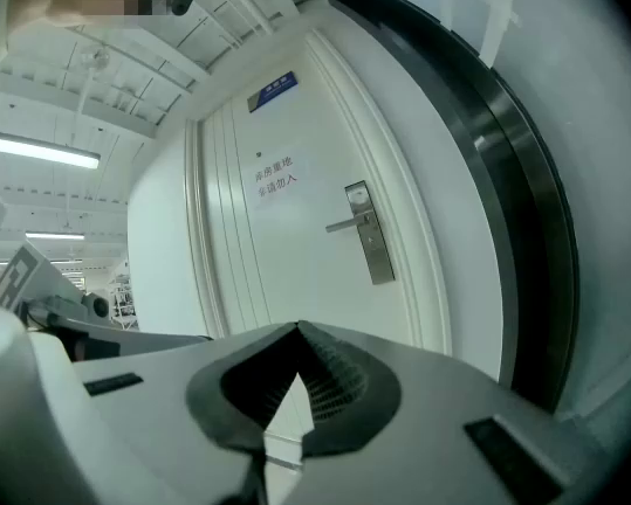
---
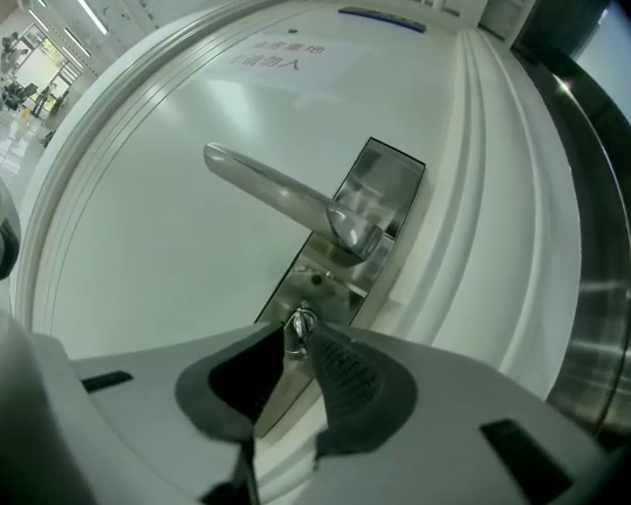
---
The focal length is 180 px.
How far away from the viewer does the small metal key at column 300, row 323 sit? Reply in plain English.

The depth is 137 millimeters.

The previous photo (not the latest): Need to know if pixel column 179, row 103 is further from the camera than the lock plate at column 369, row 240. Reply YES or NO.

YES

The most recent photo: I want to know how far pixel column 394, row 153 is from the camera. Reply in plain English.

Depth: 172 millimeters.

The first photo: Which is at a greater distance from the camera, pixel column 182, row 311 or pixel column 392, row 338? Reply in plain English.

Pixel column 182, row 311 sits farther back.

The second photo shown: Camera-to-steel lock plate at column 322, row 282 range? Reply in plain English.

The depth is 140 millimeters.

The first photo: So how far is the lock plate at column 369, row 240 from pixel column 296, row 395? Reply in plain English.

Around 741 millimeters.

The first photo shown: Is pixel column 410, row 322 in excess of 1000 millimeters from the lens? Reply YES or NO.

NO

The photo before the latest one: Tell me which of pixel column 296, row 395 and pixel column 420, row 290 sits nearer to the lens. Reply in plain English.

The closer one is pixel column 420, row 290.

